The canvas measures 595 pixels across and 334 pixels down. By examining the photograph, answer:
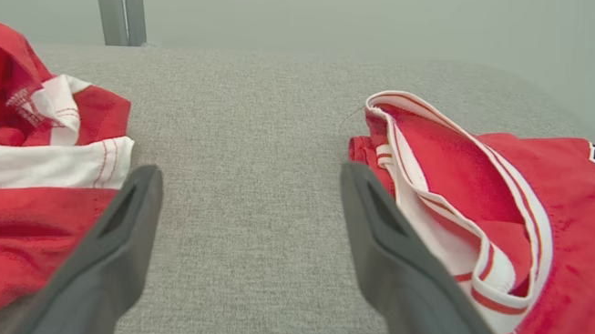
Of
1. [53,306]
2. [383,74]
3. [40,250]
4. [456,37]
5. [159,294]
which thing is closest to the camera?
[53,306]

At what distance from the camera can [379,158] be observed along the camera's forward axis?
27.5 cm

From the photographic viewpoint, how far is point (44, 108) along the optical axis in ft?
0.631

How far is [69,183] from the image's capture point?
188 mm

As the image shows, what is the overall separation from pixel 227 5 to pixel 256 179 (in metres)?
0.527

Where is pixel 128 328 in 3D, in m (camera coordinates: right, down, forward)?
(-0.073, 0.070, 0.192)

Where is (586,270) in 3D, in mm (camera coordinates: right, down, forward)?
(132, 48, 228)

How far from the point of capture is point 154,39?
29.17 inches

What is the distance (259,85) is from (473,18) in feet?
1.733

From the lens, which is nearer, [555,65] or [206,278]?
[206,278]

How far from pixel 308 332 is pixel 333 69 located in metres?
0.288

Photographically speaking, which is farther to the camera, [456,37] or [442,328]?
[456,37]

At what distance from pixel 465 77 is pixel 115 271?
43.9cm

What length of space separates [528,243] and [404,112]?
0.357ft

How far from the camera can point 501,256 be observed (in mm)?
196

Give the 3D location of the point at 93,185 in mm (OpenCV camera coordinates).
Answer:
(-93, 9, 196)

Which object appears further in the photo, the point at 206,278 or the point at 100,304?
the point at 206,278

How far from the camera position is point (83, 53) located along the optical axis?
40.8 centimetres

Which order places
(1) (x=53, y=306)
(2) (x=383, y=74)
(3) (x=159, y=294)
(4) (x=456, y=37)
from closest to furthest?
(1) (x=53, y=306)
(3) (x=159, y=294)
(2) (x=383, y=74)
(4) (x=456, y=37)

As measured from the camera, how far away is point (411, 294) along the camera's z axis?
0.253 feet

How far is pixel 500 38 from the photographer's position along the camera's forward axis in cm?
79.0

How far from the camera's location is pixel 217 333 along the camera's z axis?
0.197 m
